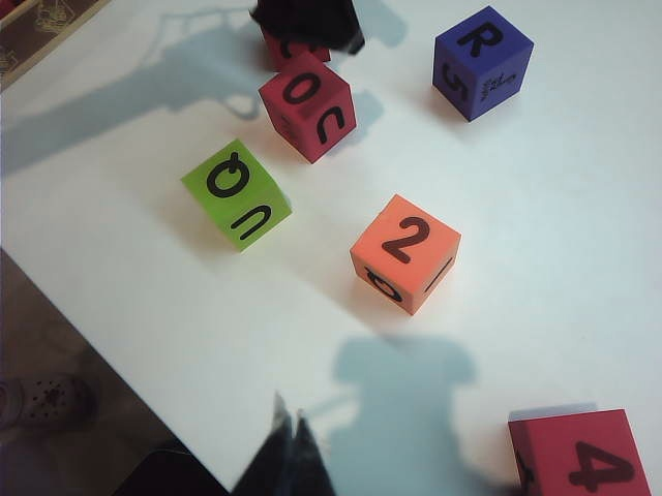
How far do I need to slide sideways to line up with the lime-green block at (231, 185)? In cm, please. A rough figure will do. Leave out the unit. Use signs: + is right. -> -7
How deep is the lime-green block at (231, 185) relative to the fingertips, in the gripper's pointing direction? In cm, please. A rough figure will do. Leave out the unit. -> 24
If the hand keeps moving straight where it points, how far until the fingertips are level with the orange block at (405, 252)? In cm, please. A rough figure will do. Leave out the unit. -> 19
How far are the tips of the gripper jaws from the red cube at (306, 98)? In cm, please. A rough figure will do. Leave out the unit. -> 29
How far left or right of the fingertips is the orange block at (405, 252)? In cm, please. A rough figure will do. Leave out the unit. Use signs: + is right. -> 5
